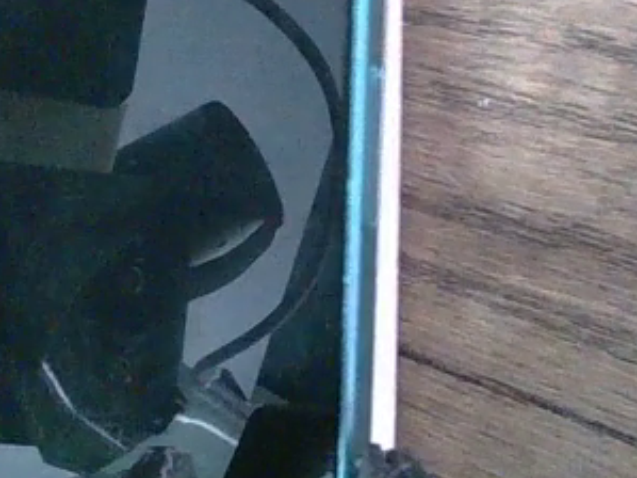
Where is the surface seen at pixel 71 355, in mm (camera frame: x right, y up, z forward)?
(-35, -16, 115)

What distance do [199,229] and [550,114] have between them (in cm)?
4.8

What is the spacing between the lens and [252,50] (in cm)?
10.3

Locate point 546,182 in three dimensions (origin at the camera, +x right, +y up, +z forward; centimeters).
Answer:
(2.9, 0.7, 10.9)

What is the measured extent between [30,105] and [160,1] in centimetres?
2.5

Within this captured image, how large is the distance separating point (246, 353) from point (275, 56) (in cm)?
3.7

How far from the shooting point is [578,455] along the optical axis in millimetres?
111

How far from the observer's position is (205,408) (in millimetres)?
108

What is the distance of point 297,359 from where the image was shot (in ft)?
0.34

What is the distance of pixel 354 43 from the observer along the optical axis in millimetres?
98

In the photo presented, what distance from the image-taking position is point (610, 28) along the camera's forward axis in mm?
105

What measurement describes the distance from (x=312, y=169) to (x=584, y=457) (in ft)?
0.17

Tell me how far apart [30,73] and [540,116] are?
0.07 metres

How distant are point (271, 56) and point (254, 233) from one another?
0.073 ft

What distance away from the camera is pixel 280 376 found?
10.4cm

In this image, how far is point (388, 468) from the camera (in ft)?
0.28

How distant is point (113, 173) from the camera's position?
0.11 metres

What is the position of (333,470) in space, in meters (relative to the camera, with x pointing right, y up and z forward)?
(0.002, -0.028, 0.102)
